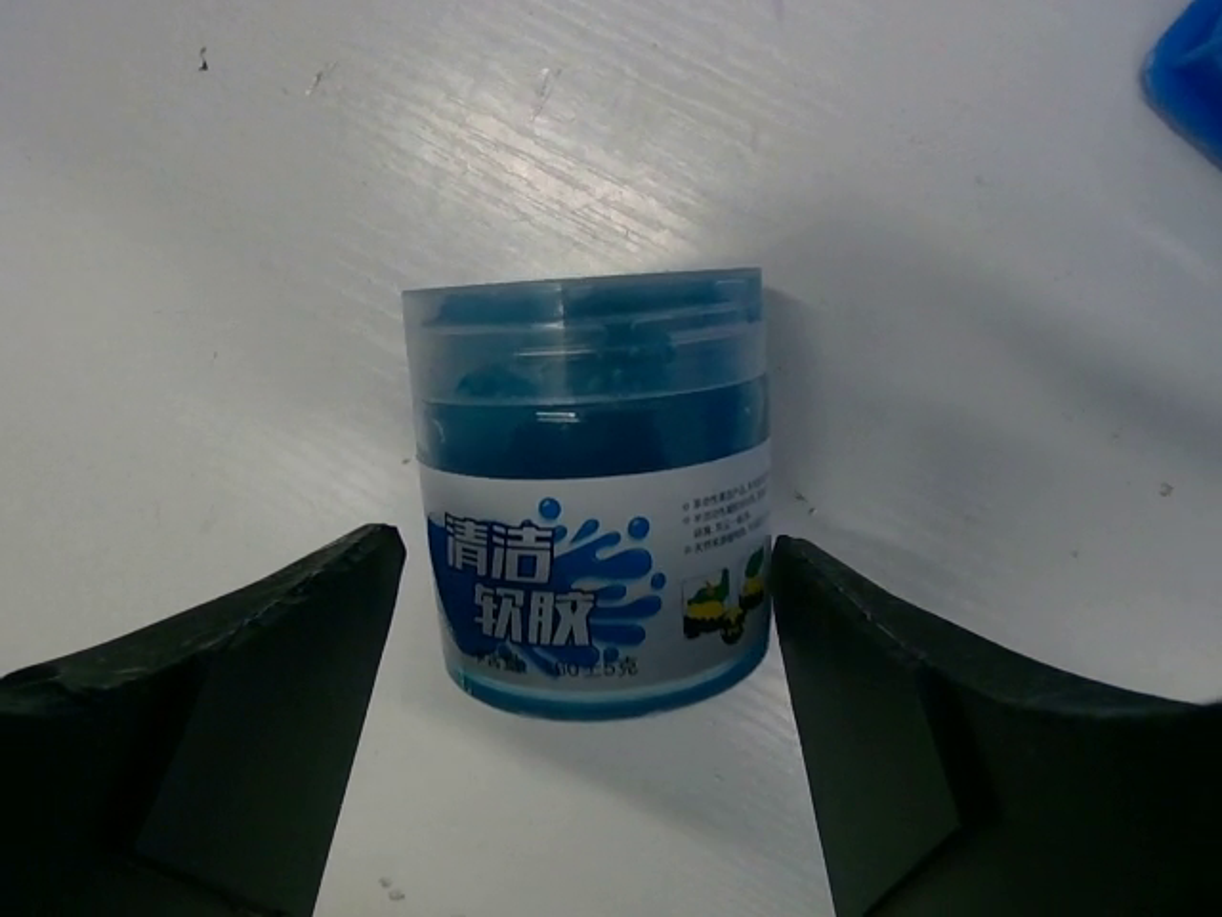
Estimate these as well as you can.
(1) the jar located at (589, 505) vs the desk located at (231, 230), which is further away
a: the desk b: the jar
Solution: a
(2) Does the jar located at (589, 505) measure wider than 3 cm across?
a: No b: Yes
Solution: b
